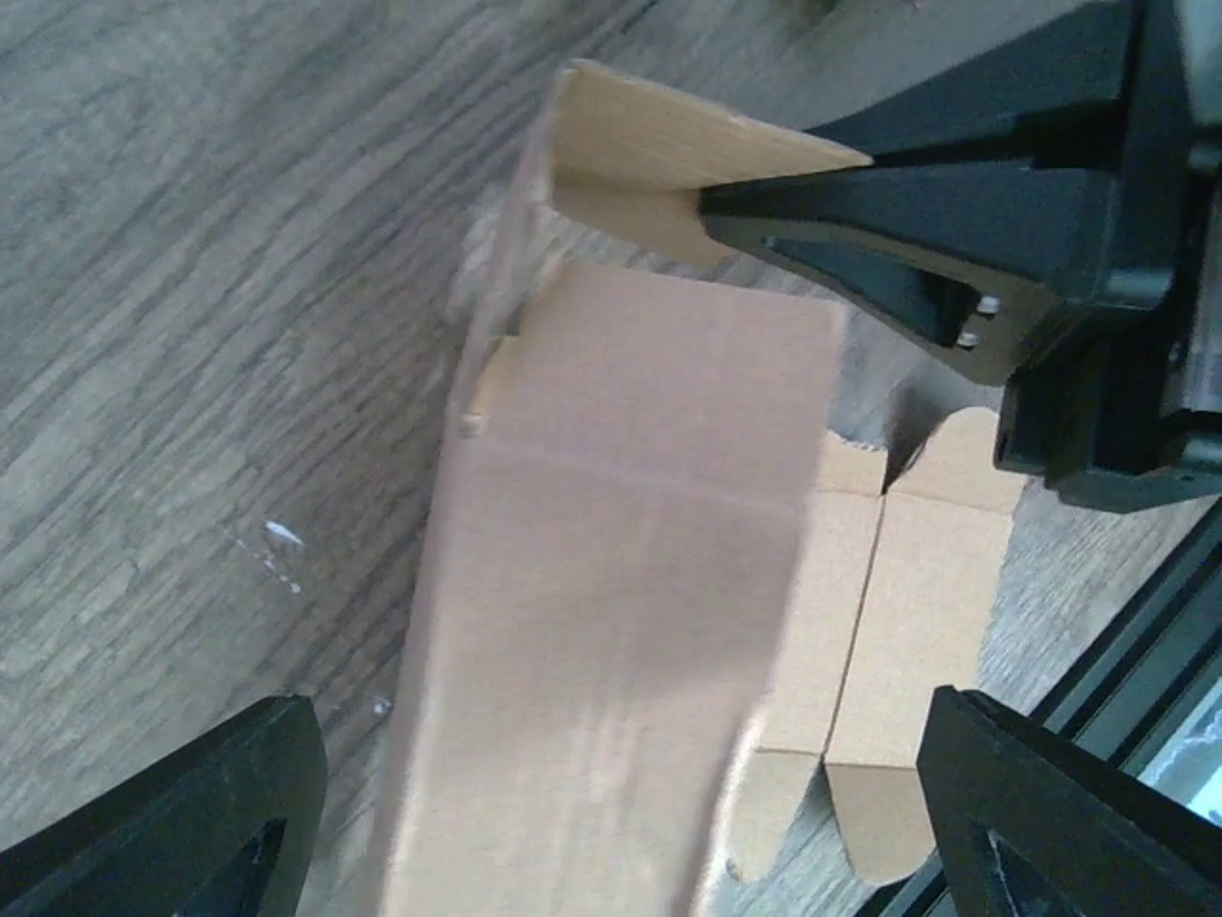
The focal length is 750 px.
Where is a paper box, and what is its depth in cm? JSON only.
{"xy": [634, 430], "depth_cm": 12.4}
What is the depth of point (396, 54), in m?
0.221
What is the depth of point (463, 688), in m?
0.121
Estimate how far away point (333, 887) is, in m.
0.244
